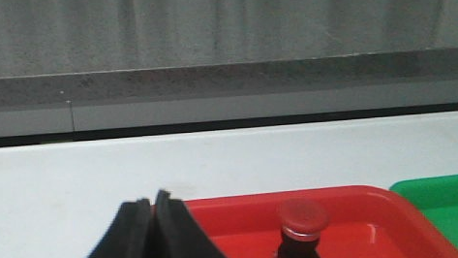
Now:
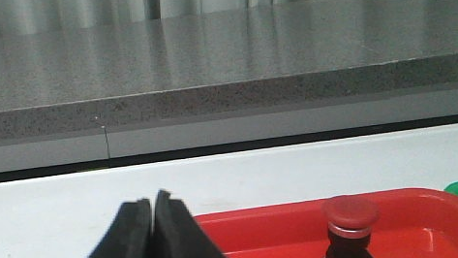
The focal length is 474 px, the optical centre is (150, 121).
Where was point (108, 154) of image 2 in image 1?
[73, 127]
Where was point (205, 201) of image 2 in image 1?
[167, 183]
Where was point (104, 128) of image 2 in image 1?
[69, 102]
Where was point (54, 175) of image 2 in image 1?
[16, 145]
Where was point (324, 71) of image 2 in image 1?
[290, 59]
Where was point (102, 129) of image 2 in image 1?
[67, 103]
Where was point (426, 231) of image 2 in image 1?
[370, 226]
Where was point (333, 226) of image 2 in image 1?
[287, 229]
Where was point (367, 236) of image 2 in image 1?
[317, 239]
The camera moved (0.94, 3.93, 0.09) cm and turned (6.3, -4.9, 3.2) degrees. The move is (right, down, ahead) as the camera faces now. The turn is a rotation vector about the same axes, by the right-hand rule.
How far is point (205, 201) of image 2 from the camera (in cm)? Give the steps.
Same point in image 1: (167, 183)
Lens distortion: small
Without the rotation = (167, 183) rotated by (-6.3, 4.9, -3.2) degrees = (214, 235)
Parallax in y = 235 - 201 = 34 px
Pixels from centre = 235 - 121 = 114 px
Depth = (focal length * move down - pixels from centre * move ahead) / parallax = (474 * 3.93 - 114 * 0.09) / 34 = (1862.82 - 10.26) / 34 = 1852.56 / 34 = 54.5 cm
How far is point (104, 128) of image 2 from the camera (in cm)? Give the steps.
Same point in image 1: (69, 102)
Lens distortion: small
Without the rotation = (69, 102) rotated by (-6.3, 4.9, -3.2) degrees = (111, 158)
Parallax in y = 158 - 128 = 30 px
Pixels from centre = 158 - 121 = 37 px
Depth = (focal length * move down - pixels from centre * move ahead) / parallax = (474 * 3.93 - 37 * 0.09) / 30 = (1862.82 - 3.33) / 30 = 1859.49 / 30 = 62.0 cm
